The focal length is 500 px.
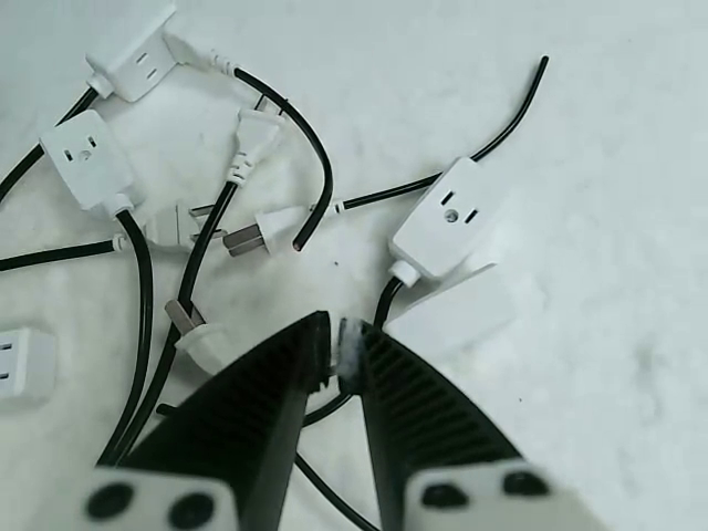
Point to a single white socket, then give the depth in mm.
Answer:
[448,227], 202 mm

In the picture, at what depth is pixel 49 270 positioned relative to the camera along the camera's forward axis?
23.4 cm

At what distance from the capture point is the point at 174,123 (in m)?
0.26

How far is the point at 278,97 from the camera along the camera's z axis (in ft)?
0.80

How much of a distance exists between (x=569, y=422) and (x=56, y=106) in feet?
0.96

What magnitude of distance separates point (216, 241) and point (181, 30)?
0.11m

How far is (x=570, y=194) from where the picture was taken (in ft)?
0.73

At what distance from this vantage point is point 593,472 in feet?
0.60

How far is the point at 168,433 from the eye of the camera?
91mm

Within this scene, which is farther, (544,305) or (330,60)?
(330,60)

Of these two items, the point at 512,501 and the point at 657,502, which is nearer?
the point at 512,501

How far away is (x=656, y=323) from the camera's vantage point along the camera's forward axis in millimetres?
200

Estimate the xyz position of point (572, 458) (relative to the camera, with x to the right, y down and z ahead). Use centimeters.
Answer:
(7.8, 7.2, 18.6)

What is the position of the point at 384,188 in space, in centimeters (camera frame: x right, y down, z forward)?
(1.0, -3.6, 23.2)

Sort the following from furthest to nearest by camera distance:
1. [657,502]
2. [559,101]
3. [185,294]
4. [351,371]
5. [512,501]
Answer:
[559,101]
[185,294]
[657,502]
[351,371]
[512,501]

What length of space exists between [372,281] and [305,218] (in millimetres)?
40

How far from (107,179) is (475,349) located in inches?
7.06

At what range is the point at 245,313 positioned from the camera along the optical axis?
0.22m
